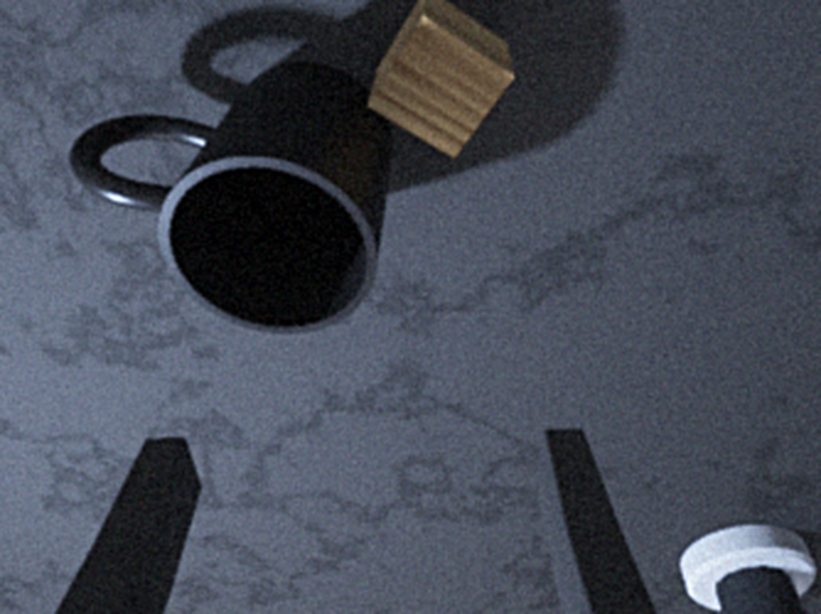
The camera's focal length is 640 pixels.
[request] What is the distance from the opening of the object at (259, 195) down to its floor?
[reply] 80mm.
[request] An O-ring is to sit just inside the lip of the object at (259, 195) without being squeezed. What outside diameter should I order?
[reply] 66mm.
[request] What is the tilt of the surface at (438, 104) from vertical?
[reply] 90 degrees.
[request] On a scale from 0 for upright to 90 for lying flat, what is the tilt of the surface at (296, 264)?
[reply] 0 degrees.
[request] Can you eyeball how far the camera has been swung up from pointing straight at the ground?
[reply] 40 degrees.
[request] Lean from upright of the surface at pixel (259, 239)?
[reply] 0 degrees.
